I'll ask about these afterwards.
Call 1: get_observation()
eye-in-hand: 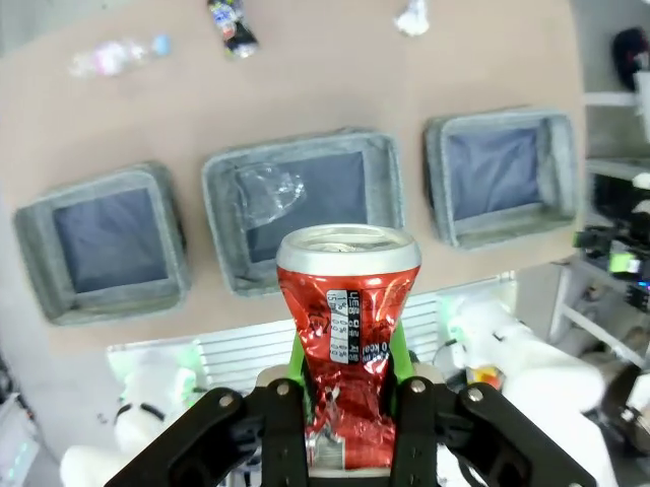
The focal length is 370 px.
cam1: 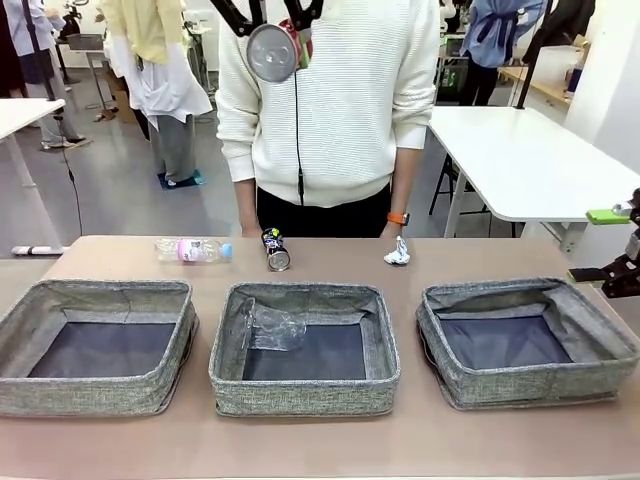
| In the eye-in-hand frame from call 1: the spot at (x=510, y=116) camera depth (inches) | 21.4 |
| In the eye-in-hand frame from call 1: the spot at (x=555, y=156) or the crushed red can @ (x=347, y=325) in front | crushed red can @ (x=347, y=325) |
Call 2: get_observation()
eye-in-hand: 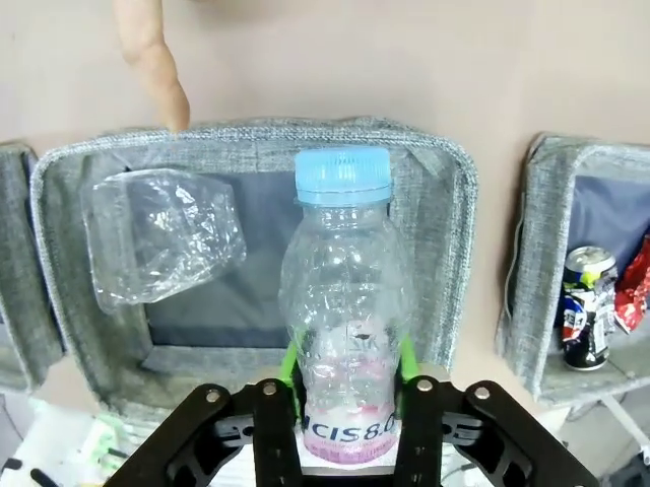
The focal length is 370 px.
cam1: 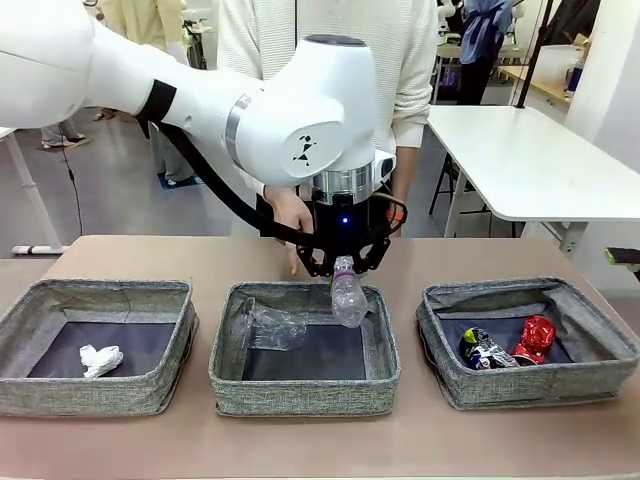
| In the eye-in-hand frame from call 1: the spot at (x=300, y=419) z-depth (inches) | 3.8 |
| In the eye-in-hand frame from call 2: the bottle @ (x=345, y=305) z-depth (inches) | 4.1 |
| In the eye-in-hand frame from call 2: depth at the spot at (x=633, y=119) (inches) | 10.3 |
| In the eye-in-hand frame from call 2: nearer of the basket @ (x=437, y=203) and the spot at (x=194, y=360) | basket @ (x=437, y=203) |
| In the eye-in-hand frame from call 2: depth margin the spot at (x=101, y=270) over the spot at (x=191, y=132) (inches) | 2.9 |
